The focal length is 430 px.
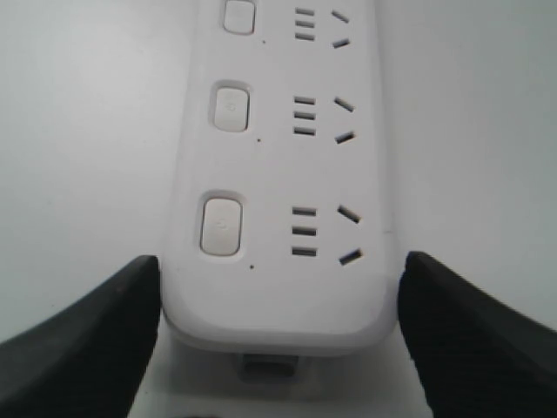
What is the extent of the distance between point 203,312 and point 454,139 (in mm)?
145

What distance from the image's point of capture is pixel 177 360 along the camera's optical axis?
5.48 inches

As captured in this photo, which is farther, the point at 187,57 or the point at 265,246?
the point at 187,57

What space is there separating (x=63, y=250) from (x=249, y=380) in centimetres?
7.6

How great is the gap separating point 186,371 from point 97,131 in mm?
95

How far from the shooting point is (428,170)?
18.8 cm

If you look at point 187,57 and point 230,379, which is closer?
point 230,379

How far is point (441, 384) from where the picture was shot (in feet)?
0.314

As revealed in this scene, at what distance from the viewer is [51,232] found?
14.9 centimetres

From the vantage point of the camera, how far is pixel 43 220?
0.150 m

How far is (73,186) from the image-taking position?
0.514 feet

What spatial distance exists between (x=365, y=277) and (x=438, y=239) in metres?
0.070

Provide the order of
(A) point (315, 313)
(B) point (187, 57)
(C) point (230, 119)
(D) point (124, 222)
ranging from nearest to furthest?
(A) point (315, 313) < (C) point (230, 119) < (D) point (124, 222) < (B) point (187, 57)

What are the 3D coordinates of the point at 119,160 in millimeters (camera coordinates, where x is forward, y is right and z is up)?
(164, -60, 11)

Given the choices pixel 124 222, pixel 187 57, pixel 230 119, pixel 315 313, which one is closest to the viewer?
pixel 315 313

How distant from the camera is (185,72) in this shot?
0.186 metres

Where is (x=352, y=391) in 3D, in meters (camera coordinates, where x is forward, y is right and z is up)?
(0.145, 0.025, -0.068)

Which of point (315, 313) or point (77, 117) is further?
point (77, 117)

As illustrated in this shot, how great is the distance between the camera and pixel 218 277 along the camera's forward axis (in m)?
0.110

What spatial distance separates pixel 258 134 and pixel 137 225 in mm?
59

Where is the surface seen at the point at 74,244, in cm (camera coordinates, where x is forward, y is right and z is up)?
(14.8, -7.0, -1.9)

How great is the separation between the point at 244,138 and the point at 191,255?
0.128ft

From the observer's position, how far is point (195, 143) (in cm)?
12.6
